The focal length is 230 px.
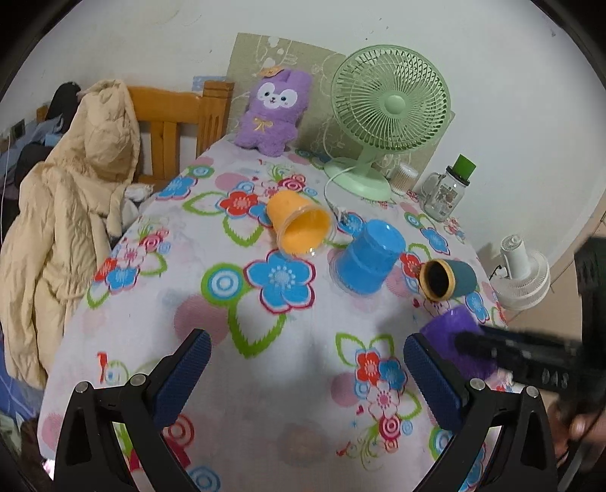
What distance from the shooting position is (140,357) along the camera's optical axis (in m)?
0.160

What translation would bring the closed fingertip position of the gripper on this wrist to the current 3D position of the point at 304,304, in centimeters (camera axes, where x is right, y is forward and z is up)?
(-0.1, 12.7, -1.0)

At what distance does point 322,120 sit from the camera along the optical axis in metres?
0.516

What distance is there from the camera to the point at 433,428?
18.8 cm

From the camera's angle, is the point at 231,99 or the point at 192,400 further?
the point at 231,99

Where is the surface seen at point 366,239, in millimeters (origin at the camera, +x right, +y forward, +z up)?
(66, 248, 27)

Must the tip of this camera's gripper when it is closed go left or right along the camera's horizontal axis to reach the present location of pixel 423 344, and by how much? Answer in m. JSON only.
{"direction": "right", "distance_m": 0.055}

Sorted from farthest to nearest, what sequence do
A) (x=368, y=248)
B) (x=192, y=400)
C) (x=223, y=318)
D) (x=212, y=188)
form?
(x=212, y=188) > (x=368, y=248) > (x=223, y=318) > (x=192, y=400)

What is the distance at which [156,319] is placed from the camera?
190 mm

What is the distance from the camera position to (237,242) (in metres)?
0.289

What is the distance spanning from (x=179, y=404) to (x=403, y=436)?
0.730 ft

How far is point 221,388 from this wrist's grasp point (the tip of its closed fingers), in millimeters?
111

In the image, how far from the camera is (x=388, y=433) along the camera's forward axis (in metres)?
0.179

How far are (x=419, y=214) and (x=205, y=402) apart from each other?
0.571 metres

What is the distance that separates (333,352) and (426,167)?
60.8 centimetres

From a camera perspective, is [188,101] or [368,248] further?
[188,101]

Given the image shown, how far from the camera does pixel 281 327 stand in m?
0.231

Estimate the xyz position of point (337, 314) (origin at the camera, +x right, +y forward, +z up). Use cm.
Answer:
(3.7, 26.2, -5.8)

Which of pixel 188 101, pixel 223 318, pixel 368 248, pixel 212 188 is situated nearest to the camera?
pixel 223 318

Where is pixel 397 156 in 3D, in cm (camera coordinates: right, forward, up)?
(25.5, 56.6, 30.2)

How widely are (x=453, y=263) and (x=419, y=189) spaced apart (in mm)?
403

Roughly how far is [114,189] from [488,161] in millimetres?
1087

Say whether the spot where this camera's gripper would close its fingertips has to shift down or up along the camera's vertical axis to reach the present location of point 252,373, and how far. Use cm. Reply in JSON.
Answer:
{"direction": "down", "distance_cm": 6.4}

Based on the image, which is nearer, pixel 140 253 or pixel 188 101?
pixel 140 253

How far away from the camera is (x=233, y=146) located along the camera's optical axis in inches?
18.79

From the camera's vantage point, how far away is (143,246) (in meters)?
0.236

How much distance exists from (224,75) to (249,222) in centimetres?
44.8
